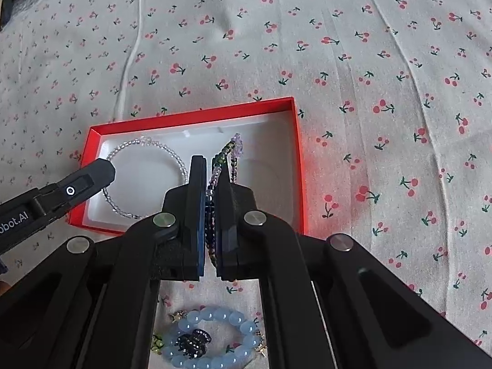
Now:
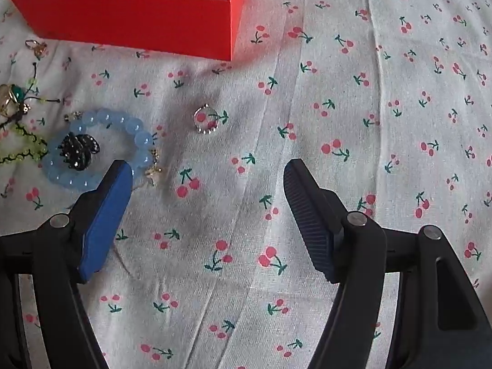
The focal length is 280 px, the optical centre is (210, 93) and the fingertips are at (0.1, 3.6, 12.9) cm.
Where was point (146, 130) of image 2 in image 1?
[248, 318]
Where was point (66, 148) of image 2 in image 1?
[183, 345]
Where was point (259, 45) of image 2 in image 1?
[331, 220]
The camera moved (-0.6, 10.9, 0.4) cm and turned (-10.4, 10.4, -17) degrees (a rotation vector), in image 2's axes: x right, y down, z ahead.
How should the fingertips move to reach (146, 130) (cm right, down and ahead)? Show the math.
In image 1: (248, 318)
Lens distortion: too large to triangulate
Depth ≈ 17.6 cm
Right of the camera = (x − centre x) × depth ÷ focal length = (146 − 210) × 17.6 ÷ 280 = -4.0 cm
Down from the camera = (y − centre y) × depth ÷ focal length = (130 − 93) × 17.6 ÷ 280 = 2.3 cm
Offset = (right, down, depth) − fingertips = (-4.0, 2.3, 17.6) − (0.1, 3.6, 12.9) = (-4.1, -1.3, 4.7) cm
Between the fingers? no
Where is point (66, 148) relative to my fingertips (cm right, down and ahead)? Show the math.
In image 1: (183, 345)
Lens distortion: too large to triangulate
Depth ≈ 16.3 cm
Right of the camera ≈ -9.4 cm
Down from the camera ≈ 3.6 cm
Offset = (right, down, depth) − fingertips = (-9.4, 3.6, 16.3) − (0.1, 3.6, 12.9) = (-9.5, 0.0, 3.4) cm
Between the fingers? no
